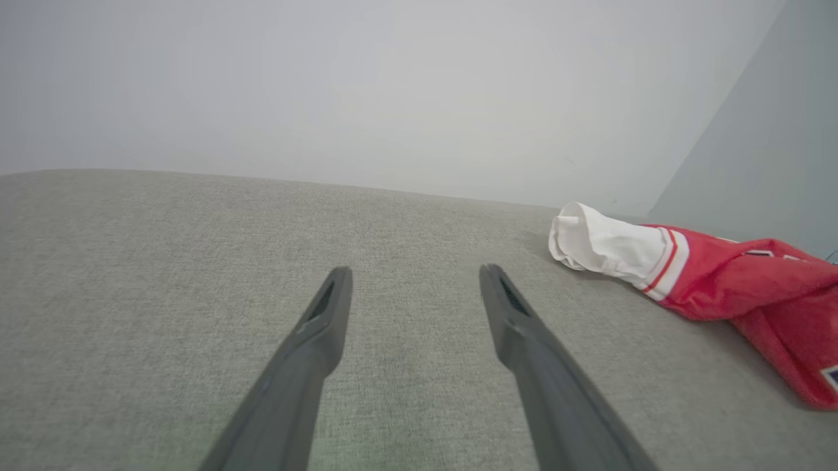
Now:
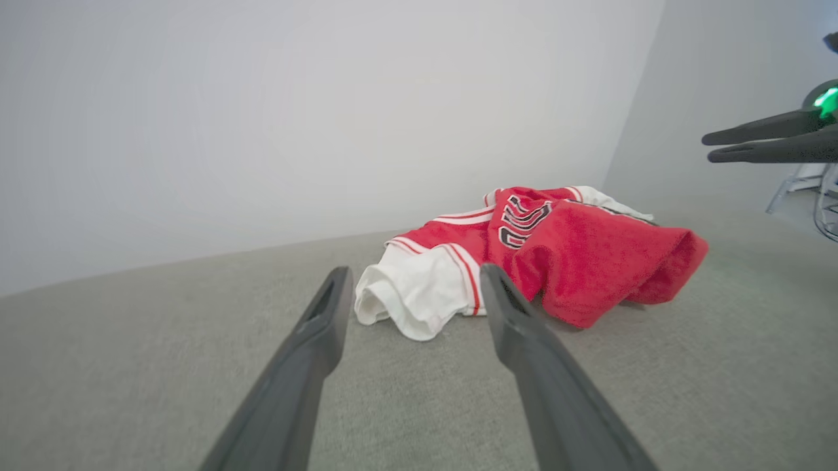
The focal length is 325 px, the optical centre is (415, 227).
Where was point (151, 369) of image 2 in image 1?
[188, 259]
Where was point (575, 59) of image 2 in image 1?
[661, 62]
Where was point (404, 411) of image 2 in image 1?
[441, 357]
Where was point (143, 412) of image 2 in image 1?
[174, 296]
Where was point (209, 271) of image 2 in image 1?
[255, 186]
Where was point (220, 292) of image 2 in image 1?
[264, 206]
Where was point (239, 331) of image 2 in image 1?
[280, 244]
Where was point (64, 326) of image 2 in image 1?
[106, 203]
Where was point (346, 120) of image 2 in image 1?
[415, 72]
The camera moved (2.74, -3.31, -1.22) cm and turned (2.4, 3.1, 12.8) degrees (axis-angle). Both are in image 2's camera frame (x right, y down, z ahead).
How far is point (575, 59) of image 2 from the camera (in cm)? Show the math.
In image 1: (661, 62)
Lens distortion: too large to triangulate
Depth ≈ 53.8 cm
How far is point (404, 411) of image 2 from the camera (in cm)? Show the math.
In image 1: (441, 357)
Lens distortion: small
Without the rotation = (441, 357) rotated by (-2.4, -3.1, -12.8) degrees = (454, 365)
Disparity in x = 454 - 404 = 50 px
Pixels from centre = 454 - 415 = 39 px
Depth = (focal length * move right - pixels from centre * move ahead) / disparity = (325 * 2.74 - 39 * (-1.22)) / 50 = (890.5 - (-47.58)) / 50 = 938.08 / 50 = 18.8 cm
